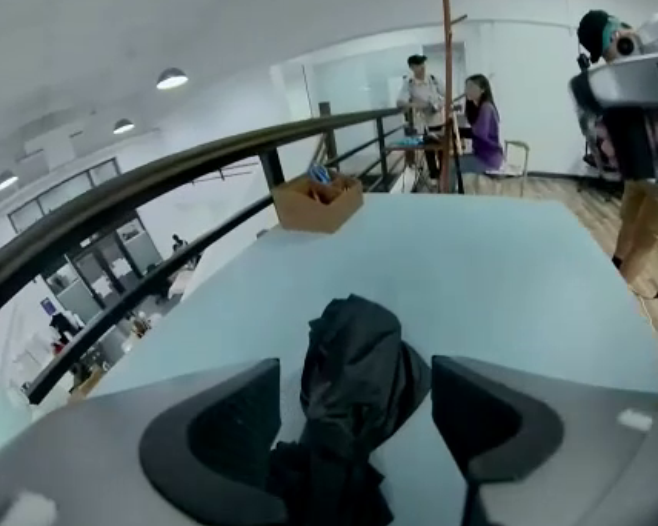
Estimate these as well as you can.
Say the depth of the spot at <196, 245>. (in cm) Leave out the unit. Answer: 61.0
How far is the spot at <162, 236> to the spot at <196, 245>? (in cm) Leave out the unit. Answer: 796.9
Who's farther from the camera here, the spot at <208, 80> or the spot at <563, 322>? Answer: spot at <208, 80>
